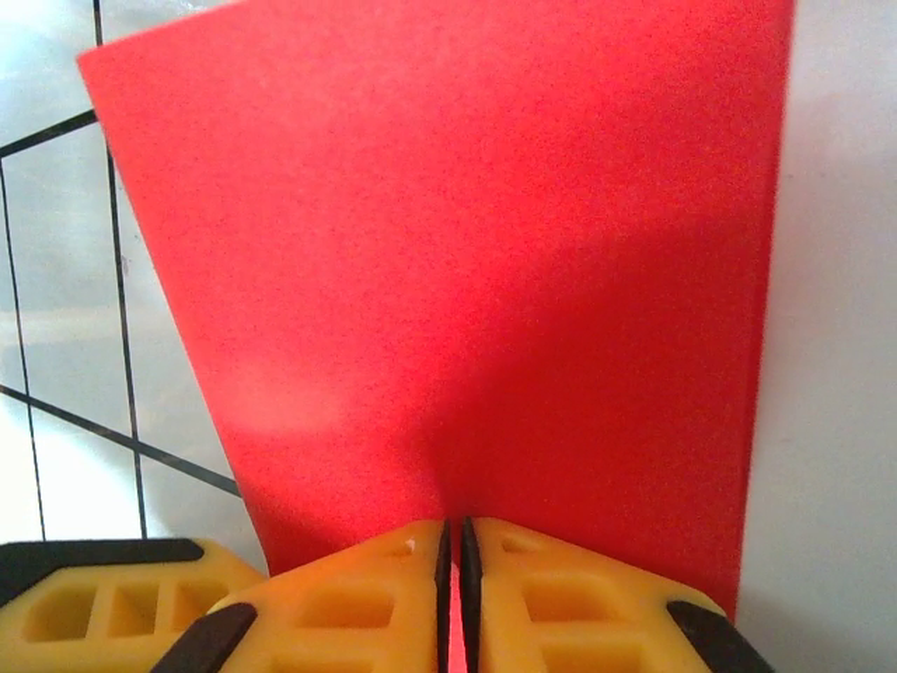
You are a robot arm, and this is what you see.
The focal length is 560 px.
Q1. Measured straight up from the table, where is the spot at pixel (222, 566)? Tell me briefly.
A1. It's 1.6cm up.

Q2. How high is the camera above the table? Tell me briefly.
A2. The camera is at 7.3cm.

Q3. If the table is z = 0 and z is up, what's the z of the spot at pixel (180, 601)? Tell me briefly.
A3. Its height is 2.6cm.

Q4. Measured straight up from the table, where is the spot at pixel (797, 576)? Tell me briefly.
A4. Its height is 0.0cm.

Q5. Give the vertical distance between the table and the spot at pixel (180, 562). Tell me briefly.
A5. Its height is 2.2cm.

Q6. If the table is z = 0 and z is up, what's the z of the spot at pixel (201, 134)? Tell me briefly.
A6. Its height is 1.7cm.

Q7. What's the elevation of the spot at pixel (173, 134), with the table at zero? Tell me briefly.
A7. Its height is 1.8cm.

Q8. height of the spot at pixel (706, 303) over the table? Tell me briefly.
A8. It's 0.0cm up.

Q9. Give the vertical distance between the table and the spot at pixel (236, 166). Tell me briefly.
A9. It's 1.6cm up.

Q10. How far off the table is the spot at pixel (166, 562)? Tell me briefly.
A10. Its height is 2.4cm.

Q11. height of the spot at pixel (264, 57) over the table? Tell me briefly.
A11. It's 1.6cm up.

